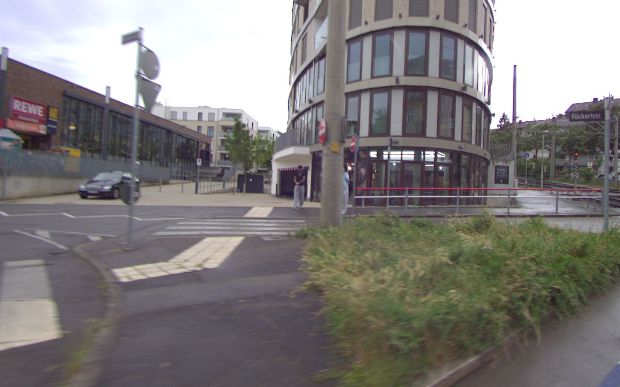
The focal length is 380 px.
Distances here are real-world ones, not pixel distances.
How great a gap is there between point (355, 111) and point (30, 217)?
16305 mm

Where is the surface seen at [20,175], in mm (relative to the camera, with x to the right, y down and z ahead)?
(-14240, -878, 19398)

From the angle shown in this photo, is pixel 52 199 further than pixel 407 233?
Yes

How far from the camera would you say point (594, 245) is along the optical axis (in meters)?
5.88

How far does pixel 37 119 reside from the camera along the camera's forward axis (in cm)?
2965

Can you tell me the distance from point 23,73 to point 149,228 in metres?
25.5

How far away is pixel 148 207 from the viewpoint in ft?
54.3

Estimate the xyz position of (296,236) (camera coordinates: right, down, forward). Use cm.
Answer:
(-31, 99, 923)

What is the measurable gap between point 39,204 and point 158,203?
4.86m

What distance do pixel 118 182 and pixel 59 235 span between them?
1282 centimetres

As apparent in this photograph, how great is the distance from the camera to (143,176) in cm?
3322

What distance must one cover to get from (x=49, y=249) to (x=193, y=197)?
18509mm

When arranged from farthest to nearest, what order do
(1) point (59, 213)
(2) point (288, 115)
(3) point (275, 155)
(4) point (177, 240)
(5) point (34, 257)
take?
1. (2) point (288, 115)
2. (3) point (275, 155)
3. (1) point (59, 213)
4. (4) point (177, 240)
5. (5) point (34, 257)

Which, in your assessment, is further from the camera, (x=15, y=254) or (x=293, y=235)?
(x=293, y=235)

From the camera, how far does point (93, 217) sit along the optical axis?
1267 centimetres

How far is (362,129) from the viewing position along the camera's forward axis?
19.4 metres

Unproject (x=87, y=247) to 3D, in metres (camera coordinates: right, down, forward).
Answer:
(-4.51, 1.06, 8.03)

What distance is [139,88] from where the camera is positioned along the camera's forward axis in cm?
771

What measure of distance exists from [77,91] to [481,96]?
32.8 m

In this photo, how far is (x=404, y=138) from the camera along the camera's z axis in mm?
18030

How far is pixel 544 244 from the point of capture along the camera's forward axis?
6.86 metres

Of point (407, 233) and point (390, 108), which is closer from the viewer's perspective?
point (407, 233)

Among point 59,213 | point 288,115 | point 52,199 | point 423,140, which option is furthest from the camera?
point 288,115
